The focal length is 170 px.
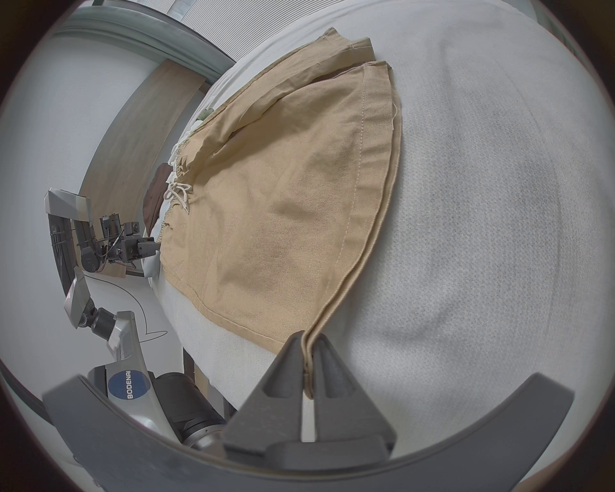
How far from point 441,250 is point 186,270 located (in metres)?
0.312

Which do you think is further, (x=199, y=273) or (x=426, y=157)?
(x=199, y=273)

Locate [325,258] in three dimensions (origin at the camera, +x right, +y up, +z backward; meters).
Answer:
(0.011, -0.007, -0.099)

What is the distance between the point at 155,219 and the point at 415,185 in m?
0.681

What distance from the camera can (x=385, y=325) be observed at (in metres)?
0.073

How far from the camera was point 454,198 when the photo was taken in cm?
6.2

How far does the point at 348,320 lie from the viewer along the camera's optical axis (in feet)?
0.280

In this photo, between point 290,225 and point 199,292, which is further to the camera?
point 199,292

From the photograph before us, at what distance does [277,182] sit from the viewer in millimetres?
136

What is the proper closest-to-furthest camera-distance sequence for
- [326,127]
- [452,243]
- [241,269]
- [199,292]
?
[452,243]
[326,127]
[241,269]
[199,292]

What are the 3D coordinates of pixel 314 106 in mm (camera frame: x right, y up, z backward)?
(7, 122, -118)

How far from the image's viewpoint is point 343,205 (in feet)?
0.318

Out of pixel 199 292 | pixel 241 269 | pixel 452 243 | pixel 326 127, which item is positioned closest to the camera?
pixel 452 243

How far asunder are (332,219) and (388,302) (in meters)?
0.057

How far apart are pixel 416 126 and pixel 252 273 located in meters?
0.157

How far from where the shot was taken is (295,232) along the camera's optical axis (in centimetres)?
11.3

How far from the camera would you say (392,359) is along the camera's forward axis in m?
0.068

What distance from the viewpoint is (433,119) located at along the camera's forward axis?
0.227 feet

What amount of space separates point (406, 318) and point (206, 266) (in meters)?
0.217

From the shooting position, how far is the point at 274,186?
14.0 cm

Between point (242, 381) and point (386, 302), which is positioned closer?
point (386, 302)

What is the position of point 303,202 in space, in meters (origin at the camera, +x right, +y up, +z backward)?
(-0.003, 0.030, -0.112)

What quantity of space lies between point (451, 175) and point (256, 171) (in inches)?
6.75
